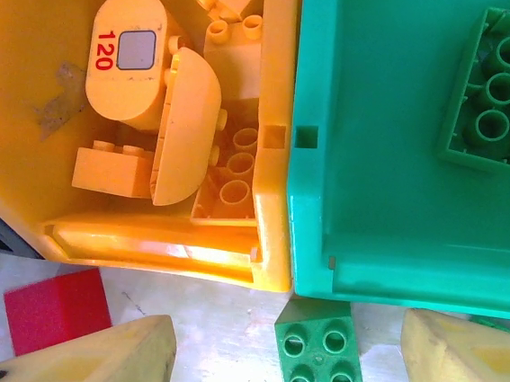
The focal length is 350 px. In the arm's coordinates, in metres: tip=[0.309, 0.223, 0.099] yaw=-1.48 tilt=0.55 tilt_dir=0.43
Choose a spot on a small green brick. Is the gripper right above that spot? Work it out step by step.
Small green brick: at (313, 328)
Going straight down, the gripper lands at: (310, 293)
Offset right in the image ≈ 0.000 m
Offset up in the image ≈ -0.014 m
Image right, in the arm's axes = (cos(yaw), sin(yaw)) = (cos(-1.48), sin(-1.48)) = (0.091, -0.996)
Image up, in the arm's axes = (-sin(yaw), cos(yaw)) = (0.996, 0.091)
Move = offset right × image right + offset up × image up = 0.000 × (0.091, -0.996) + (-0.014) × (0.996, 0.091) = (-0.014, -0.001) m
Goal = tip + move = (0.309, 0.223) + (-0.014, -0.001) = (0.295, 0.222) m
Distance to move = √((-0.014)² + (-0.001)²) = 0.014 m
Lined up (within 0.02 m)? 0.014 < 0.02, so yes
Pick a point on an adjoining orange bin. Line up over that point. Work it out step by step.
Adjoining orange bin: at (43, 119)
Going straight down, the gripper lands at: (310, 293)
Offset right in the image ≈ -0.111 m
Offset up in the image ≈ 0.074 m
Image right, in the arm's axes = (cos(yaw), sin(yaw)) = (cos(-1.48), sin(-1.48)) = (0.091, -0.996)
Image up, in the arm's axes = (-sin(yaw), cos(yaw)) = (0.996, 0.091)
Move = offset right × image right + offset up × image up = -0.111 × (0.091, -0.996) + 0.074 × (0.996, 0.091) = (0.064, 0.117) m
Goal = tip + move = (0.309, 0.223) + (0.064, 0.117) = (0.373, 0.340) m
Distance to move = √(0.064² + 0.117²) = 0.133 m
Already lined up (within 0.02 m)? 0.133 ≥ 0.02, so no
